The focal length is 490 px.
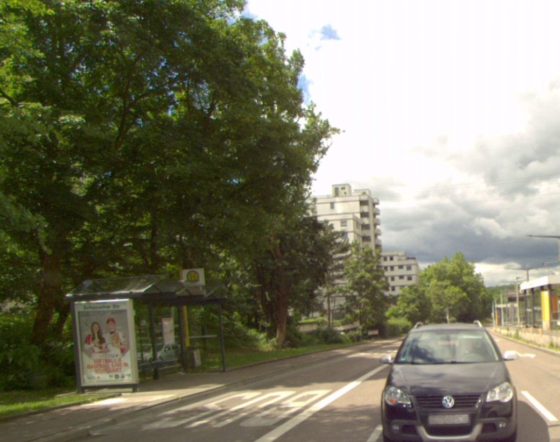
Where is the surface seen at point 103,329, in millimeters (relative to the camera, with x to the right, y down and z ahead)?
(-3843, 2647, 13053)

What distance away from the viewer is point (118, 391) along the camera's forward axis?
12754 mm

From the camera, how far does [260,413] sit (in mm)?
9636

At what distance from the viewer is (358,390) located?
38.6 feet

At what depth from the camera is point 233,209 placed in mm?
18227

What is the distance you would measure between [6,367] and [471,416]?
51.1 feet

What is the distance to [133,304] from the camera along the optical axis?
14.6m

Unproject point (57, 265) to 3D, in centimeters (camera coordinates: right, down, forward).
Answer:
(-659, 166, 1881)

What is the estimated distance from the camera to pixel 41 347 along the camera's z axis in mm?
18516

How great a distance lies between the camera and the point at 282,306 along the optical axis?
31.1 metres

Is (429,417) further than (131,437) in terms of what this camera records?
No

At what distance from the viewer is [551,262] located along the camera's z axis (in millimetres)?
42344

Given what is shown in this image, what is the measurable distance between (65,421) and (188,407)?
208cm

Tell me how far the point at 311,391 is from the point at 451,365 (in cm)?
544

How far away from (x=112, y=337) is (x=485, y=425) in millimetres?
10190

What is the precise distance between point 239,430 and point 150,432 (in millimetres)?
1504

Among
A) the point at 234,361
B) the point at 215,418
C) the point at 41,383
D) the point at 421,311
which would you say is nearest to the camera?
the point at 215,418

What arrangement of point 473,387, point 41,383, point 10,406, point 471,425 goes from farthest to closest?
point 41,383, point 10,406, point 473,387, point 471,425

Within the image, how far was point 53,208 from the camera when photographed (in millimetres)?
15950

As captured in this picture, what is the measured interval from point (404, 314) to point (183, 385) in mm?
60302

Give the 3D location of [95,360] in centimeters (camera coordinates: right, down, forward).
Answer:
(-406, 337, 1305)

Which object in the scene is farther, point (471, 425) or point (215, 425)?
point (215, 425)
